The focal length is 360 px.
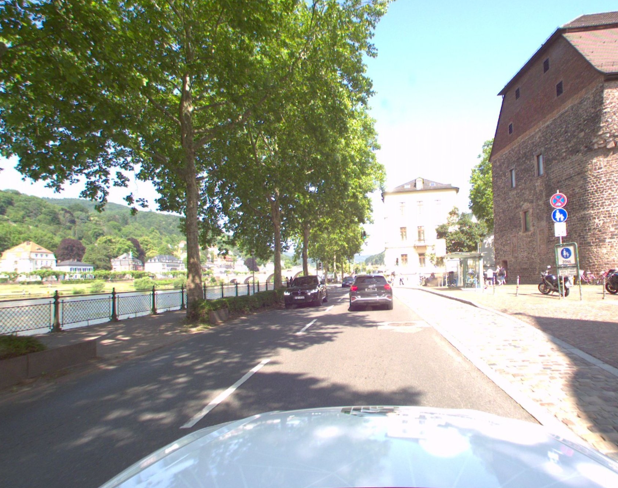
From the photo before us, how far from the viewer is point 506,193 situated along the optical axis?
117 ft

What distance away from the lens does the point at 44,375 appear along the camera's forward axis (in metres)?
6.94

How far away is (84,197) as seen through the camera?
58.0ft

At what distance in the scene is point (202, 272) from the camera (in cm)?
1481

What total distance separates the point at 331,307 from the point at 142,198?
10468mm

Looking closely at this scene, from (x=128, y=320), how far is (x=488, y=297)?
14825 millimetres

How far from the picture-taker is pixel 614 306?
31.9ft

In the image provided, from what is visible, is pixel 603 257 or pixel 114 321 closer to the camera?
pixel 114 321

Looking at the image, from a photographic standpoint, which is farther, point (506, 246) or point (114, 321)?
point (506, 246)

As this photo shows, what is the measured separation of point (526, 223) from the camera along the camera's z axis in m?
32.0

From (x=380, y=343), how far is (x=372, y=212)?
3268 centimetres

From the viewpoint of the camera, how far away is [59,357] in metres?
7.34

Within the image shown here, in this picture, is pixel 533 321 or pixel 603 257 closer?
pixel 533 321

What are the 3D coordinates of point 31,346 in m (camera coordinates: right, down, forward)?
(-4.66, 1.76, 6.84)

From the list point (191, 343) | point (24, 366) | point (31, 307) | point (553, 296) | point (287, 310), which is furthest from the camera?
point (287, 310)

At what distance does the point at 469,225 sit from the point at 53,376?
27239mm

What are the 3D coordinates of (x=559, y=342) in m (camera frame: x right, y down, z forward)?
(4.85, 1.87, 6.12)

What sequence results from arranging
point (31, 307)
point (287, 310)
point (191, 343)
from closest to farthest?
1. point (191, 343)
2. point (31, 307)
3. point (287, 310)

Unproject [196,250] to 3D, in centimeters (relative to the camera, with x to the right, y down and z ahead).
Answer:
(-417, 31, 1456)

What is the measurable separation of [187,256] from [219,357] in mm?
7562

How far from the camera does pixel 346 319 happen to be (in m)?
11.7

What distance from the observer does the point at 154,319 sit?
1541cm

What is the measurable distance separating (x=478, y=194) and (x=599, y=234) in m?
36.2
